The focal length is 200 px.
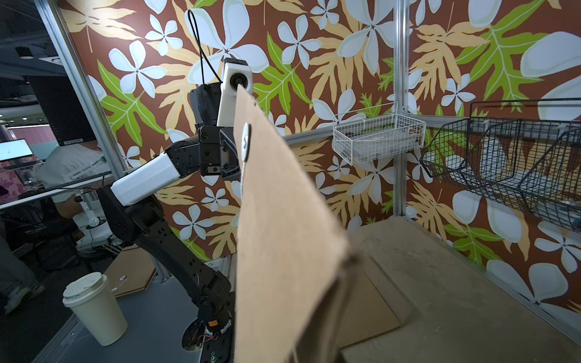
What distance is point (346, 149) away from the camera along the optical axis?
0.707 meters

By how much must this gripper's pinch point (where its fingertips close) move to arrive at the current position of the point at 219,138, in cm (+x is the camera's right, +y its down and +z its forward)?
(-9.5, -10.5, 18.0)

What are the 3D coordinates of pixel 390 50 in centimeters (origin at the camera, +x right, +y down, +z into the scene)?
(36.5, -44.0, 73.6)

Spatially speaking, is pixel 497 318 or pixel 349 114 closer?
pixel 497 318

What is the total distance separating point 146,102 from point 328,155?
640 mm

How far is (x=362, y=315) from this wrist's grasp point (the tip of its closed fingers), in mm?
547

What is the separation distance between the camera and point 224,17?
61.0 cm

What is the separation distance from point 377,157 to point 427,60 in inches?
12.67

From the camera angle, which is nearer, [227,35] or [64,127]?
[227,35]

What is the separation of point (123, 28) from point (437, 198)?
1115 mm

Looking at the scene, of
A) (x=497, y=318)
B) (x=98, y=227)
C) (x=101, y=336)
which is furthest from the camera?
(x=98, y=227)

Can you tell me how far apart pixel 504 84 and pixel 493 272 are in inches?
18.93

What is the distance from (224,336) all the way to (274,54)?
0.792 meters

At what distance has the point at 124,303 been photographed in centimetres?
72.0

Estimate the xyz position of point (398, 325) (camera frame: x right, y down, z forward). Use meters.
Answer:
(0.263, 0.325, 0.490)

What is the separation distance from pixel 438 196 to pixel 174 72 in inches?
38.08

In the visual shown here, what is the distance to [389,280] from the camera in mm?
610

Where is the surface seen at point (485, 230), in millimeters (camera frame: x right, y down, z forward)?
(570, 134, 591)

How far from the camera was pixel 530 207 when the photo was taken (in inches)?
13.76

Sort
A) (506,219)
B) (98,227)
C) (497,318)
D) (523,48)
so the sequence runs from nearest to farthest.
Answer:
(523,48) → (497,318) → (506,219) → (98,227)

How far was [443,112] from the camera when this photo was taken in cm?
63.3

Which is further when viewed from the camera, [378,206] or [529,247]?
[378,206]

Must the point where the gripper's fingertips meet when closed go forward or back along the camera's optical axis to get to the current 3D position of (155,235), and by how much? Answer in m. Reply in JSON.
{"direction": "forward", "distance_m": 0.377}

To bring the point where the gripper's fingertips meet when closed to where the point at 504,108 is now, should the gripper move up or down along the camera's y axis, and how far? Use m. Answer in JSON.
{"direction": "up", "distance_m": 0.208}

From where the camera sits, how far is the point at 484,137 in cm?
52.8

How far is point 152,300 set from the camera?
709mm

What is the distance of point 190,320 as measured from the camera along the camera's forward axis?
24.04 inches
